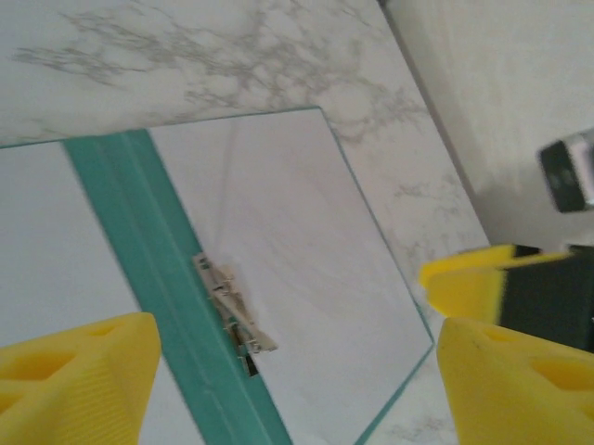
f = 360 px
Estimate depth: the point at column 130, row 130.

Depth: 0.269 metres.

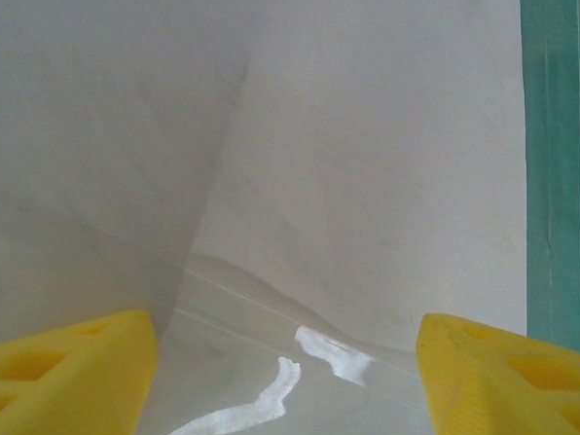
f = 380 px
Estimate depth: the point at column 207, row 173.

Depth: 0.094 metres.

